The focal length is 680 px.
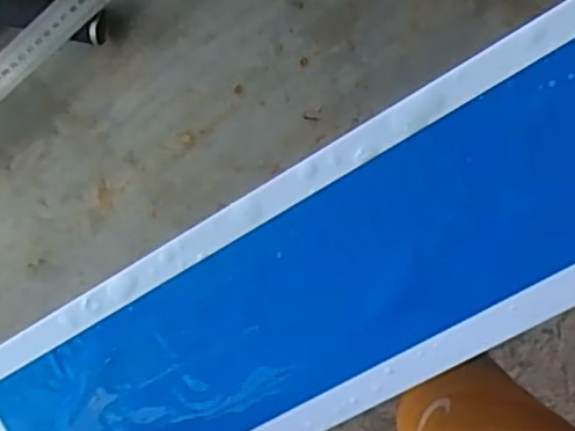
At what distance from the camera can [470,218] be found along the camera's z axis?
1.748ft

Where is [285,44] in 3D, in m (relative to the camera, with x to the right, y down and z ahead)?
(-0.001, -0.135, 0.530)

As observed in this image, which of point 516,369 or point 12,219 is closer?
point 12,219

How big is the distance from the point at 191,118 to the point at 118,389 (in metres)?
0.244

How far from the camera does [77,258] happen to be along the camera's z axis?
602 mm

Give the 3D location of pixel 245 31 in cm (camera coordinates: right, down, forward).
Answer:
(-3.4, -14.6, 53.4)

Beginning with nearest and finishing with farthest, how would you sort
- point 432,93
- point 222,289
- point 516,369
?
point 432,93 → point 222,289 → point 516,369

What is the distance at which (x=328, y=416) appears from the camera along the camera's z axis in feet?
1.904

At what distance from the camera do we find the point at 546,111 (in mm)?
500

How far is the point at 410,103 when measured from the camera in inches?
20.37

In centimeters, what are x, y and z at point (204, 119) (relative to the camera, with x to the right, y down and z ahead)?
(-6.8, -7.9, 56.0)

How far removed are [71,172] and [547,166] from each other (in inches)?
15.35

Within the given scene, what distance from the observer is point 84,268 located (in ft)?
1.973

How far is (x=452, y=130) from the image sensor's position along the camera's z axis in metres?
0.514

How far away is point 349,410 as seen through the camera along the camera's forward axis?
57.8 centimetres

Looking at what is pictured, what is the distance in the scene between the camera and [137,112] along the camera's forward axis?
1.871 feet

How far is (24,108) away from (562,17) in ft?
1.470

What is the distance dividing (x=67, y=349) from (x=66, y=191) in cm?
13.8

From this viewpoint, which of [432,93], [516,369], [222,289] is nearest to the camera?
[432,93]

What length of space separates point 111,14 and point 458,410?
1.591ft

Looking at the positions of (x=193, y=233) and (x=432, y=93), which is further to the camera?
(x=193, y=233)

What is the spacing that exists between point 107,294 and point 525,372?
0.936m

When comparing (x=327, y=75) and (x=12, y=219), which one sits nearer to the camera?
(x=327, y=75)
